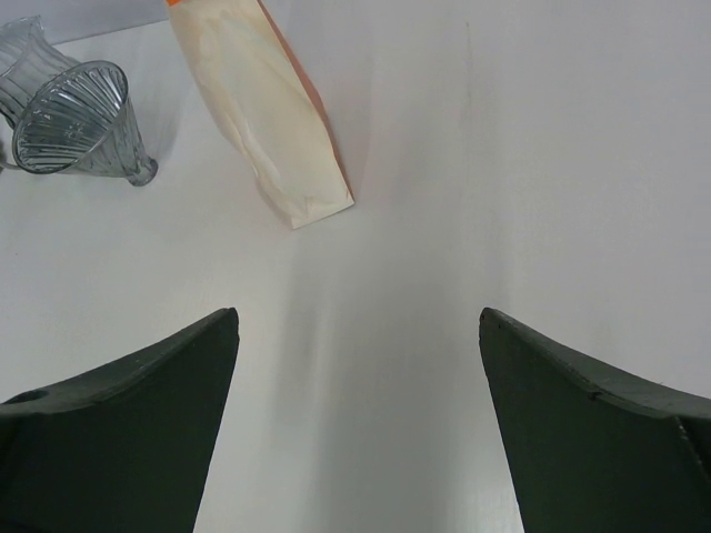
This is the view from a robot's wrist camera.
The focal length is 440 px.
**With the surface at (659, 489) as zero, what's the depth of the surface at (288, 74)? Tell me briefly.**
Around 20.6 centimetres deeper.

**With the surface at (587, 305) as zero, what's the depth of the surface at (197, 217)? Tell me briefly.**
Around 11.0 centimetres deeper.

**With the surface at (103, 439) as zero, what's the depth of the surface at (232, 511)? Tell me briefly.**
Around 20.4 centimetres deeper.

